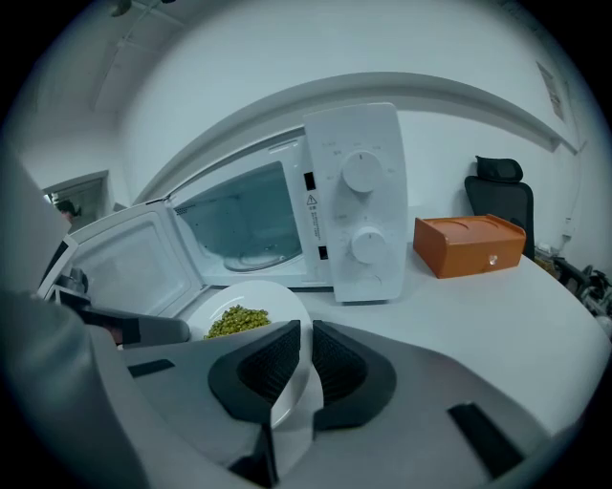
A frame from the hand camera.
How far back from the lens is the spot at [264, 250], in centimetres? About 38.6 cm.
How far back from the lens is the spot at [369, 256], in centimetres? About 14.9 cm.
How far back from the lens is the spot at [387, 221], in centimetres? About 14.5 cm.
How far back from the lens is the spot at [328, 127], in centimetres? About 11.9 cm.
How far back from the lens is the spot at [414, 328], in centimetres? About 15.2 cm.
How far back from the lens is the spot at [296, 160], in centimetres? About 16.9 cm.
